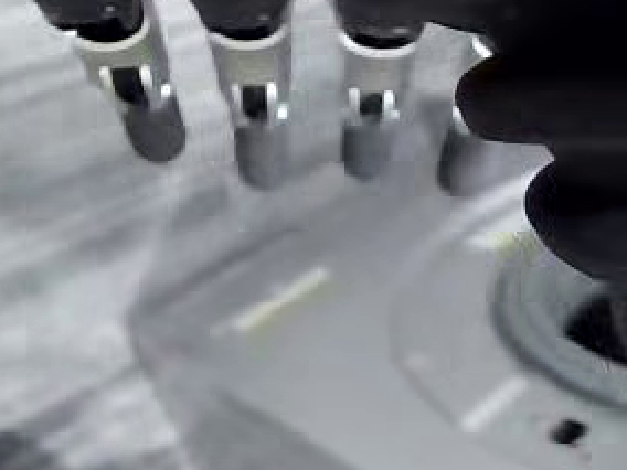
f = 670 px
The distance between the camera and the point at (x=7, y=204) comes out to 57.0 centimeters.
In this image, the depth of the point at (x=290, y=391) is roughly 41.4 centimeters.
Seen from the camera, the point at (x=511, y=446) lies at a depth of 30.5 centimeters.
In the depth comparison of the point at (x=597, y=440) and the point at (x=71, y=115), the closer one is the point at (x=597, y=440).
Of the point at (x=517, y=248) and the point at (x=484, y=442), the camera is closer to the point at (x=484, y=442).
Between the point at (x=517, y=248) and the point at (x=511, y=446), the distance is 20.7 centimeters.
